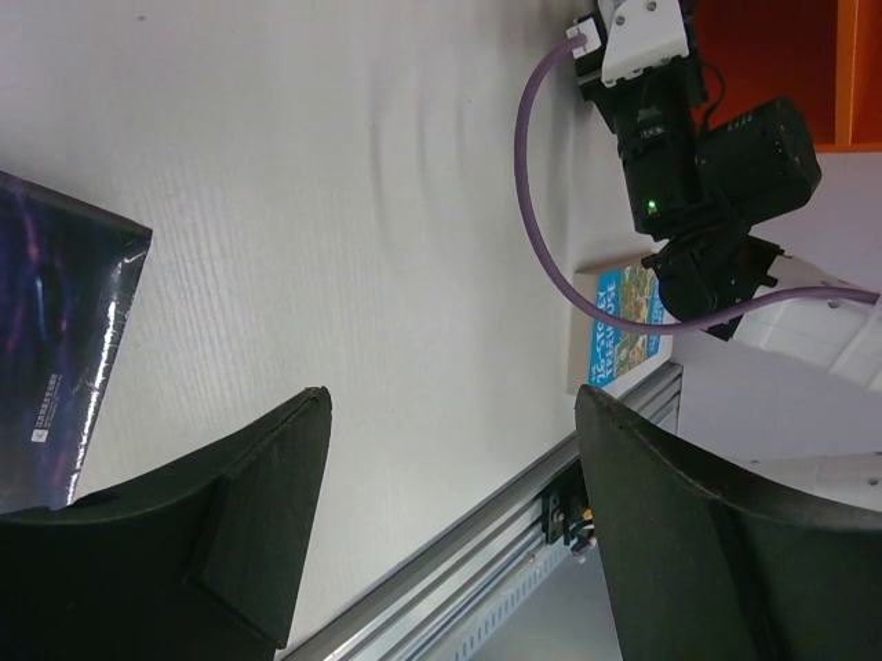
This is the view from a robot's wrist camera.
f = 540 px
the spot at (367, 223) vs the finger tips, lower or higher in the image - higher
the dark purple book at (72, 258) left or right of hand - left
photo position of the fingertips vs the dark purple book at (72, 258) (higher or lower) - lower
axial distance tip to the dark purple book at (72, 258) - 5.8 centimeters
